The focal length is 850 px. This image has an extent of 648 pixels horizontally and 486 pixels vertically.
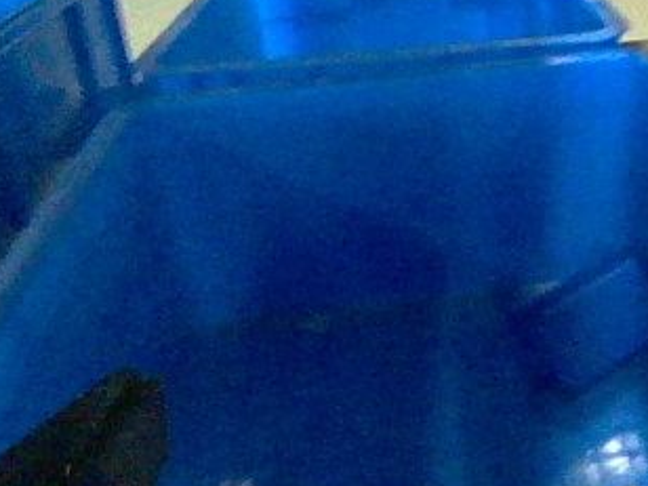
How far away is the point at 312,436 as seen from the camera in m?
0.473

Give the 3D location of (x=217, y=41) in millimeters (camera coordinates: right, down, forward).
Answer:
(-90, -175, 741)

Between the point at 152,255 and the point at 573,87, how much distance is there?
0.264 meters

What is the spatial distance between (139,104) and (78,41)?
372 millimetres

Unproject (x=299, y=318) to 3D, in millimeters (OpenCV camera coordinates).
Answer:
(-14, 48, 559)

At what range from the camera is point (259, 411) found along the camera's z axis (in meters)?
0.498

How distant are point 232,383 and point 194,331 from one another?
5.4cm

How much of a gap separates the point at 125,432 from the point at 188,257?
0.458m

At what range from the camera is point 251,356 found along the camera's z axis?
0.538 metres

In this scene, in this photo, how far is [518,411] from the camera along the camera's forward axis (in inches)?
18.13

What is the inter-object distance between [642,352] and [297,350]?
20.7cm

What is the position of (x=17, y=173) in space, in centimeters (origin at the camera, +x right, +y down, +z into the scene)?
(-23.7, -5.6, 70.2)

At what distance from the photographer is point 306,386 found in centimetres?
50.8

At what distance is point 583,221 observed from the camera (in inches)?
20.60

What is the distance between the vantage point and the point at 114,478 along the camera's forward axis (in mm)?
94

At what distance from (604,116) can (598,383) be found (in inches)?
6.23

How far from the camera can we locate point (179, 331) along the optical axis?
54.1 cm

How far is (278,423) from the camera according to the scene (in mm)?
486
